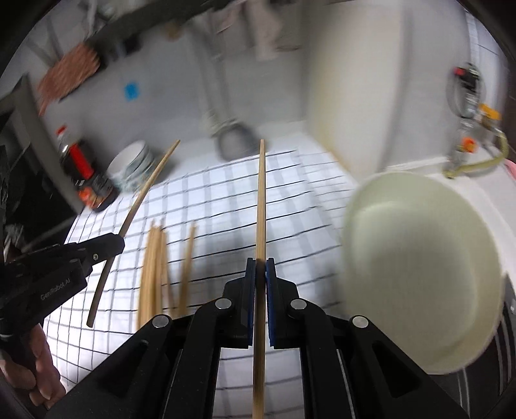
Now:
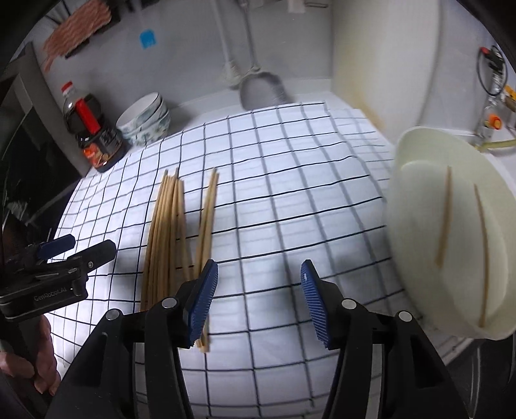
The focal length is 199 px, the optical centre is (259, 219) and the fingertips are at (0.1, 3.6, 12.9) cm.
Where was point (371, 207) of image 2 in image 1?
[327, 256]
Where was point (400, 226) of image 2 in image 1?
[349, 273]
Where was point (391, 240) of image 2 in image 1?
[341, 286]
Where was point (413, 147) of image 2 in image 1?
[366, 196]
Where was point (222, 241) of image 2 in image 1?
[199, 288]
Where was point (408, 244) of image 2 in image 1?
[355, 289]
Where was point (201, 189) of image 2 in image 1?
[182, 241]
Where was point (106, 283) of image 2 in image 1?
[105, 317]
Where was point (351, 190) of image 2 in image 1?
[311, 240]
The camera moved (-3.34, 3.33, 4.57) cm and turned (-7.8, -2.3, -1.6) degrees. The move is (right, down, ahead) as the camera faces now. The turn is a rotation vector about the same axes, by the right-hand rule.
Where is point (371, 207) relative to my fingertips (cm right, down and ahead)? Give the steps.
In image 1: (327, 256)
Lens distortion: too large to triangulate
Estimated depth ~ 21.8 cm
Right of the camera ~ 13.9 cm
Down from the camera ~ -1.5 cm
Offset = (right, down, depth) - fingertips = (13.9, -1.5, 21.8) - (0.1, 3.6, 12.9) = (13.8, -5.1, 8.9) cm
Between the fingers? no
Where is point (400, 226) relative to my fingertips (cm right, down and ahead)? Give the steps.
In image 1: (349, 273)
Lens distortion: too large to triangulate
Estimated depth ~ 14.8 cm
Right of the camera ~ 13.0 cm
Down from the camera ~ 0.6 cm
Offset = (right, down, depth) - fingertips = (13.0, 0.6, 14.8) - (0.1, 3.6, 12.9) = (12.9, -3.0, 1.9) cm
Between the fingers? no
